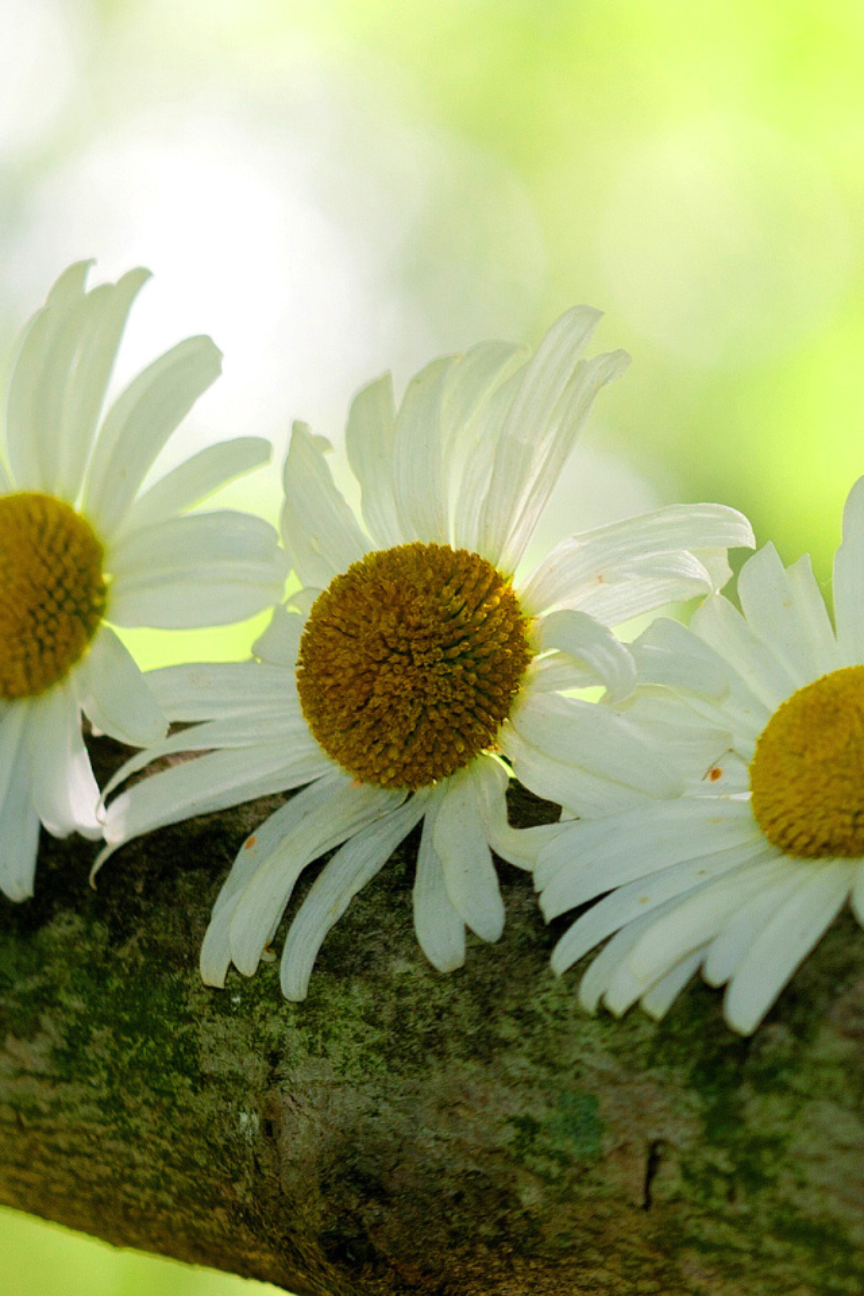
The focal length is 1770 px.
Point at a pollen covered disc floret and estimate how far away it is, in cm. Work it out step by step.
Position in the image: (411, 664)
Opposite edges: (351, 772), (473, 554)
Apparent span = √((473 − 351)² + (772 − 554)²) = 250 px
True span ≈ 1.8 cm
Distance from the camera = focal length × true span ÷ apparent span = 1770 × 1.8 ÷ 250 = 12.7 cm
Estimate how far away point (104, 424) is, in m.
0.143
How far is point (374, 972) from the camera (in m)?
0.124
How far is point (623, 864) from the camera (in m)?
0.117
